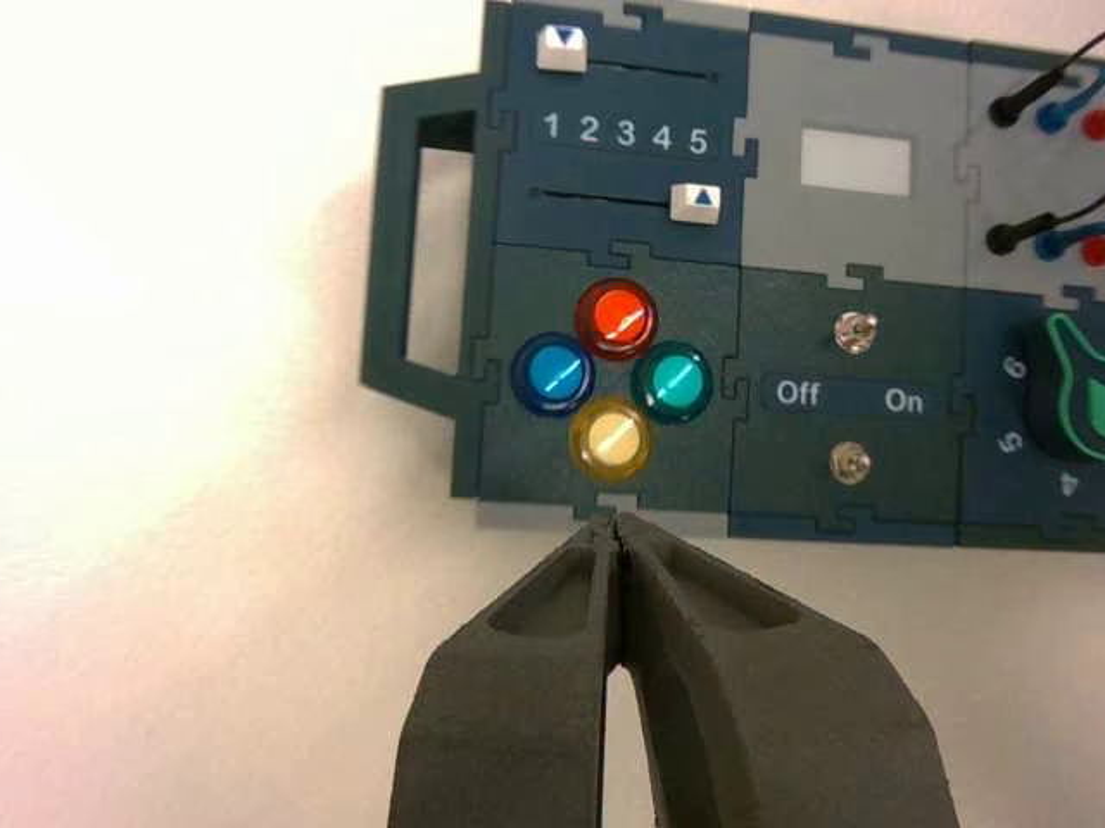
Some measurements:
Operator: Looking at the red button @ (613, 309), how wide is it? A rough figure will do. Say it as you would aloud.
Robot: one inch
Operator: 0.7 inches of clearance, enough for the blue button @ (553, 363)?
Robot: no
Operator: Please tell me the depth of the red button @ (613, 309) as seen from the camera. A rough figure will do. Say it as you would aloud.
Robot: eleven inches
